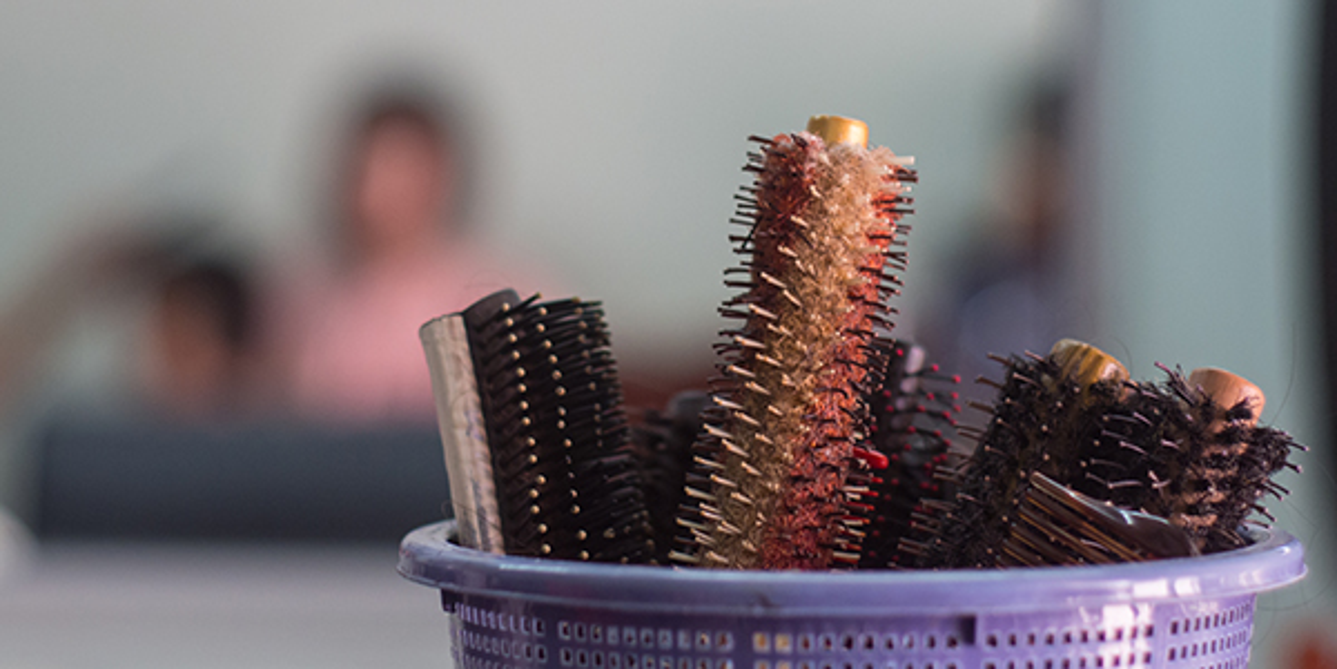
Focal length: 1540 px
Comparing the brown bristle brush at (798, 348) and the basket rim at (847, 589), the smaller distance from the camera belongs to the basket rim.
The direct distance between the brown bristle brush at (798, 348) and the point at (716, 529) works out to 2.1 in.
As far as I can tell, the point at (767, 464) is 16.5 in from the camera.
